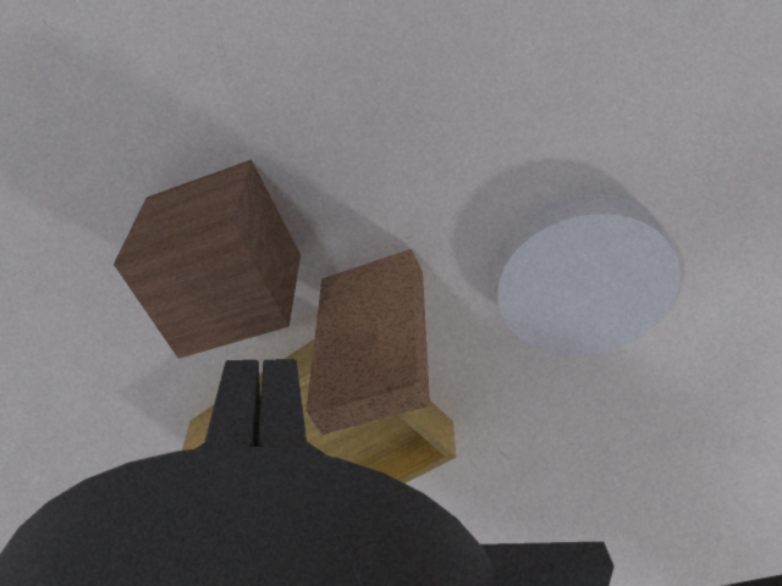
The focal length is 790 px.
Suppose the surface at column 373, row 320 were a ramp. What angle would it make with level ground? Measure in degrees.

90

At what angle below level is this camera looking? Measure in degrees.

53

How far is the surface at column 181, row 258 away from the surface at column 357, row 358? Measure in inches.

2

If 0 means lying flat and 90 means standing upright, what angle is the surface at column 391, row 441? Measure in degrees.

0

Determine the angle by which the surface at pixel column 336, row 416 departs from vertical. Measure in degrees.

90

